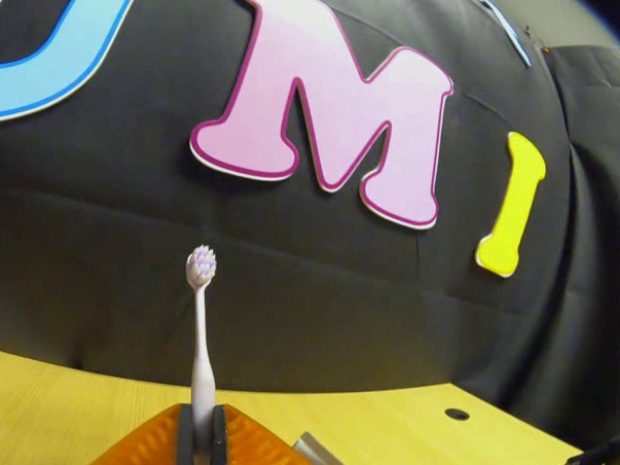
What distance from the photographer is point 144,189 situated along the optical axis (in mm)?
294

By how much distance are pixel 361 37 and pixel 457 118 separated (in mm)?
209

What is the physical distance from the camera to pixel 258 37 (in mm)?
312

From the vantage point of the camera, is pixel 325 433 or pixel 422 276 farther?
pixel 422 276

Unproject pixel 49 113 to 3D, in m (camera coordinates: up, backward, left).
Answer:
(0.146, -0.230, 0.239)

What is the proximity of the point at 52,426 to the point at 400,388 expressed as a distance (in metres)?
0.585

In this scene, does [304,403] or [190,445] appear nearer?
[190,445]

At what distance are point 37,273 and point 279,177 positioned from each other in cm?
29.2

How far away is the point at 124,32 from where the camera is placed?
9.73 inches

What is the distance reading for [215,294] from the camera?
35.5 centimetres

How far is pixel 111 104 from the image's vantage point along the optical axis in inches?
10.21

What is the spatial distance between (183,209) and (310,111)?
0.187 meters

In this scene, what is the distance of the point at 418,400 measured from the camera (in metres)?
0.537

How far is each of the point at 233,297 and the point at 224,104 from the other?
0.244 meters

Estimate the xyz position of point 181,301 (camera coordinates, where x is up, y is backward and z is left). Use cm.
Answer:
(-8.8, -34.0, 14.2)

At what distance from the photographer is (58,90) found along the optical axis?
22.7 cm

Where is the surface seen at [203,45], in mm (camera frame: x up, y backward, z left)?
(230, -288, 92)

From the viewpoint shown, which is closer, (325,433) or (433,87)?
(325,433)

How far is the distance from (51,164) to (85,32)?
0.172m

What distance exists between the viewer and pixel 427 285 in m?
0.510

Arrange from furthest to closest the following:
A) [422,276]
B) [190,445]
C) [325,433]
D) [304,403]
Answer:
[422,276]
[304,403]
[325,433]
[190,445]

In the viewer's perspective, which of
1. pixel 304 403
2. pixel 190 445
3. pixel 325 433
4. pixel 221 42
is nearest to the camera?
pixel 190 445

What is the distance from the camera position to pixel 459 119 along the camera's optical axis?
48.0cm
